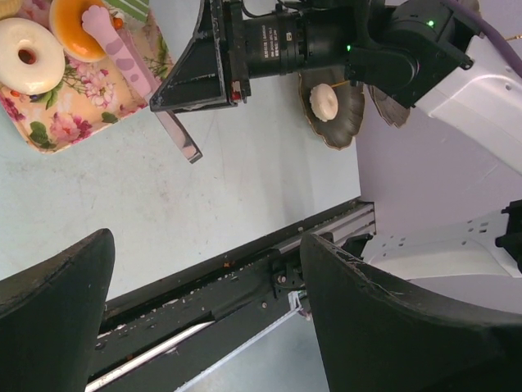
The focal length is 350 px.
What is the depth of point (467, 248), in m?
0.395
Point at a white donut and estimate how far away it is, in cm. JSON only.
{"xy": [15, 34], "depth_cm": 31.4}
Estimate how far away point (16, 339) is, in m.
0.076
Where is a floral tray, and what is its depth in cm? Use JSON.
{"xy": [58, 116], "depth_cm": 37.3}
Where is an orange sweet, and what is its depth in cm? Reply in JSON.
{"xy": [83, 48], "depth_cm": 35.5}
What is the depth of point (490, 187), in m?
0.685
